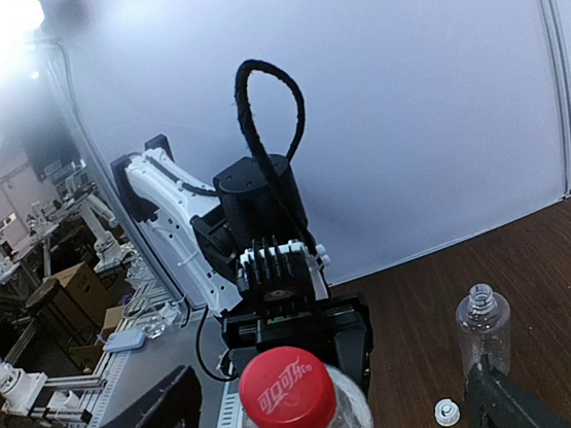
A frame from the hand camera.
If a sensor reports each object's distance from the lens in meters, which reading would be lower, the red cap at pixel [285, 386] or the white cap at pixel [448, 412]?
the red cap
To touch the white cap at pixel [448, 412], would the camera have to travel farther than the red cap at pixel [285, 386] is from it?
yes
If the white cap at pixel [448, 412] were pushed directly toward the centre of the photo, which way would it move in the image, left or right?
left
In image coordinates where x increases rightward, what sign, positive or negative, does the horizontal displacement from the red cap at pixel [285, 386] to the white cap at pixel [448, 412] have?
positive
